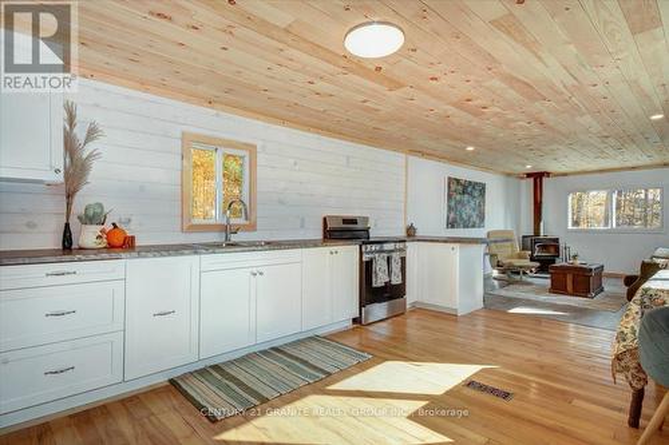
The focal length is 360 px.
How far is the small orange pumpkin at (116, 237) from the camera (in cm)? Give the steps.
Endpoints: (115, 223), (115, 248)
True size: about 19.3 cm
Size in pixels = 248 - 223 = 25 px
Depth = focal length * true size / size in pixels = 360 * 19.3 / 25 = 277.9 cm
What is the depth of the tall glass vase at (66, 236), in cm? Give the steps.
Endpoints: (67, 221), (67, 250)
True size: about 20.7 cm
Size in pixels = 250 - 221 = 29 px
Depth = focal length * true size / size in pixels = 360 * 20.7 / 29 = 257.0 cm
